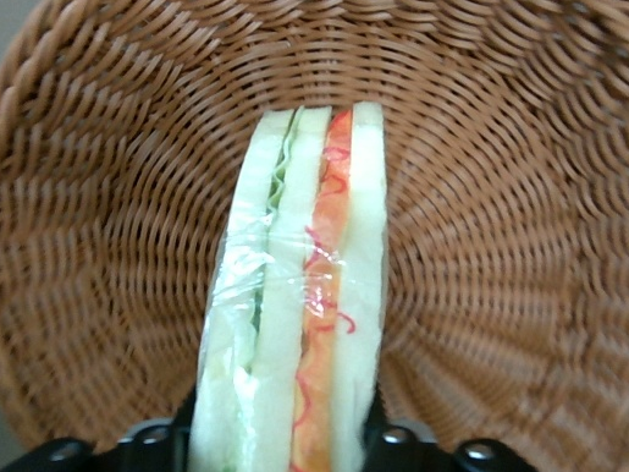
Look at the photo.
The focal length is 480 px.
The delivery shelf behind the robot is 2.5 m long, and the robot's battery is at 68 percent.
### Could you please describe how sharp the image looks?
Slightly soft and grainy

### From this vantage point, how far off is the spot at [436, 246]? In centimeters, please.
21.9

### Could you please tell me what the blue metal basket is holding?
The basket is actually brown and woven rather than blue metal, and it is holding a wrapped sandwich.

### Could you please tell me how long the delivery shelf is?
The delivery shelf is 2.5 m long.

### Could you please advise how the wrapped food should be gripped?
Gently, to avoid squashing it

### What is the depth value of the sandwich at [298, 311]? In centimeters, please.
13.5

